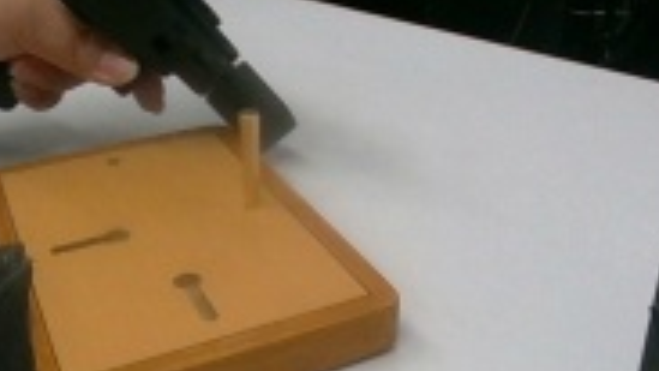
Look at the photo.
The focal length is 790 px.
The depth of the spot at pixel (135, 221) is 12.5 inches.
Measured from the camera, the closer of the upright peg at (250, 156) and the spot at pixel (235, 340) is the spot at pixel (235, 340).
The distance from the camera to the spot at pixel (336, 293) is 10.6 inches.
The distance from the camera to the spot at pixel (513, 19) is 66.4 inches.
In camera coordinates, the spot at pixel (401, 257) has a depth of 12.8 inches.
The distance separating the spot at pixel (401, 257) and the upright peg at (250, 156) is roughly 3.0 inches.
